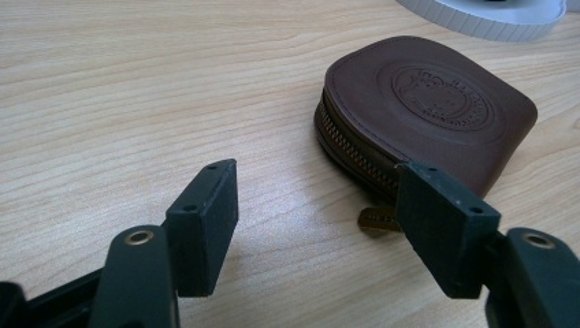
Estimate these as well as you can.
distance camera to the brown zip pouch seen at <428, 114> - 12.8cm.
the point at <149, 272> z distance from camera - 5.4cm.
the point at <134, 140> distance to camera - 13.8cm.
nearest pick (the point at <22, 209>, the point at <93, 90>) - The point at <22, 209>.
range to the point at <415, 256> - 12.4cm.
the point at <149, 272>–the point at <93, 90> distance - 13.7cm.
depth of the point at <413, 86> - 13.9cm.
